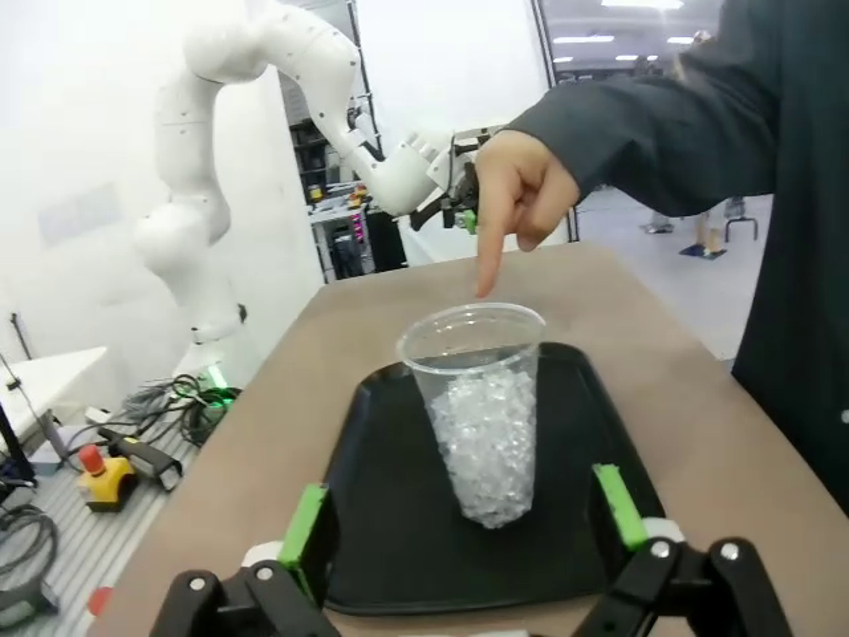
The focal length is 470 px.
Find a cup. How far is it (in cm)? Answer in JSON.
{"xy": [480, 413], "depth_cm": 27.5}
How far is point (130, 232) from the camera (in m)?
1.853
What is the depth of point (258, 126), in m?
1.636
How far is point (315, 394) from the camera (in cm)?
56.8
